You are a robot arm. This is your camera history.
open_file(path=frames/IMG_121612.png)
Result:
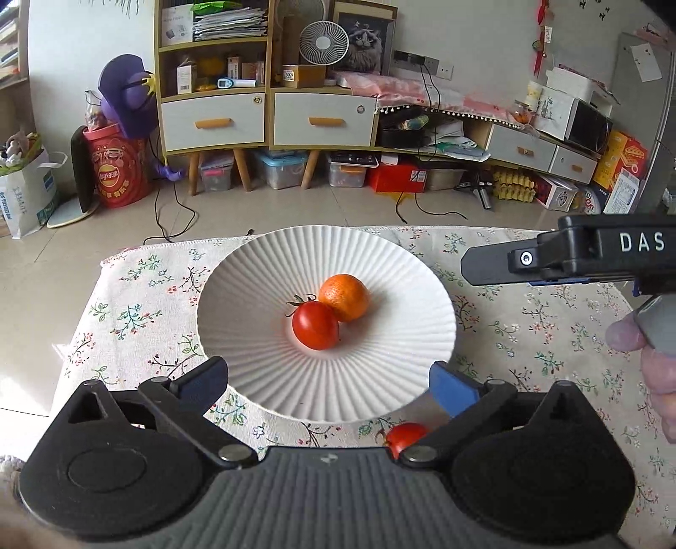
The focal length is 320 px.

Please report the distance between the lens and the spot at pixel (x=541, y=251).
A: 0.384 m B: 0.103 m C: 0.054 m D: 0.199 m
B
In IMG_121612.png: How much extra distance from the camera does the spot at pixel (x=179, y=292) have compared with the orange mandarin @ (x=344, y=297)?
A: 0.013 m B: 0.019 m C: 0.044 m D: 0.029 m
C
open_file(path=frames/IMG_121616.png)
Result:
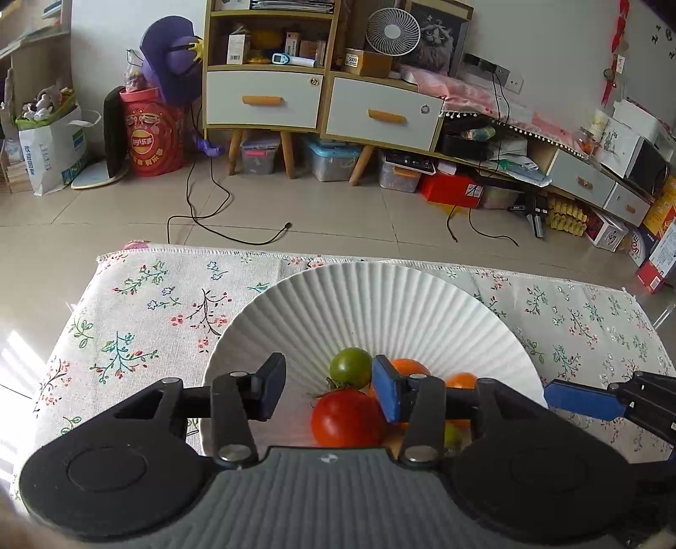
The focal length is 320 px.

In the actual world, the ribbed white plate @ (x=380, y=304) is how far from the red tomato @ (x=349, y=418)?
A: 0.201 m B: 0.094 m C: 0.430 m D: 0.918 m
B
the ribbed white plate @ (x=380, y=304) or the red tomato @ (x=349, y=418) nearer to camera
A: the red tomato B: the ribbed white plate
A
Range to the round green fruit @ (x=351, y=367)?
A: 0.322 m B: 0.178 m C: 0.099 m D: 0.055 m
B
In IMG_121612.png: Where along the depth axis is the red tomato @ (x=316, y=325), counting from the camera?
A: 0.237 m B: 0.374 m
A
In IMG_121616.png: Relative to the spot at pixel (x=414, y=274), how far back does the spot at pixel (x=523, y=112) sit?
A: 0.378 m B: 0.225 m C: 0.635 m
C
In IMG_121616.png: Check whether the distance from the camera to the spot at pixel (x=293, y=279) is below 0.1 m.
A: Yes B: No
B
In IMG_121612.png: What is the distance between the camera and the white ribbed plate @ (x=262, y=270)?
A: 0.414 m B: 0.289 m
B
